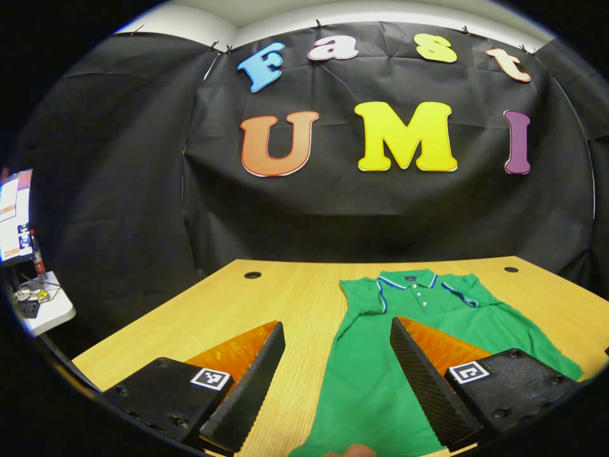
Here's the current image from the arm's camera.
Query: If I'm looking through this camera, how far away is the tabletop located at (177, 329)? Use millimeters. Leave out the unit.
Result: 301
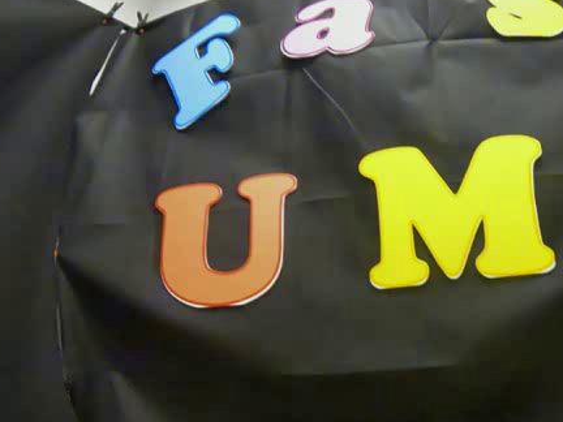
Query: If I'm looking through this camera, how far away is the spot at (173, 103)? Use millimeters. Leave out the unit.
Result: 1009
